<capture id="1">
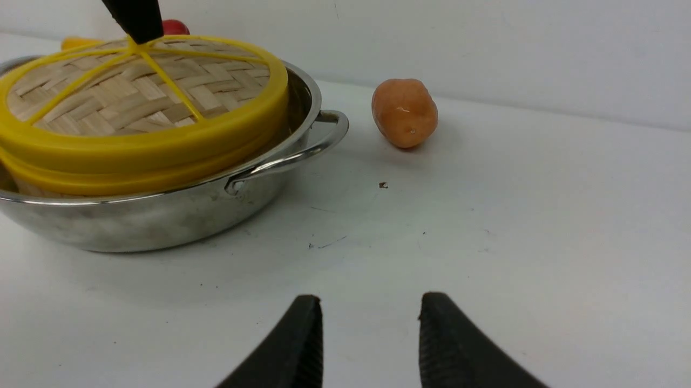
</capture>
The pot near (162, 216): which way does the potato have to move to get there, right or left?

Left.

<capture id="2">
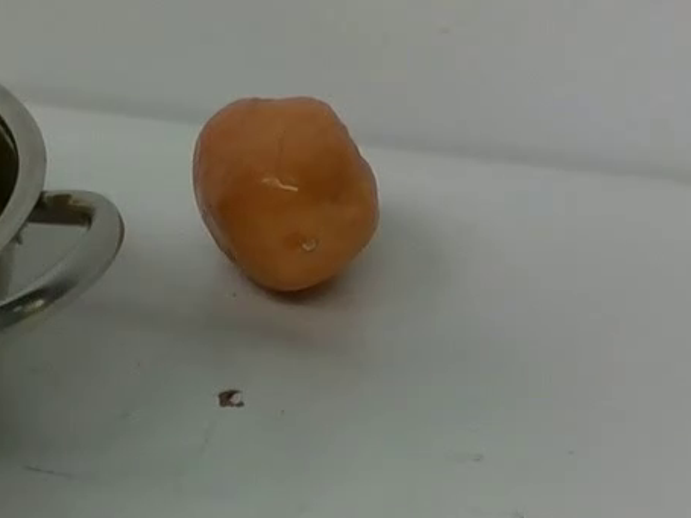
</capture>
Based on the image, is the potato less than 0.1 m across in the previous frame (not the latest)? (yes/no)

Yes.

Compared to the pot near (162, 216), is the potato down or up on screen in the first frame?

Up.

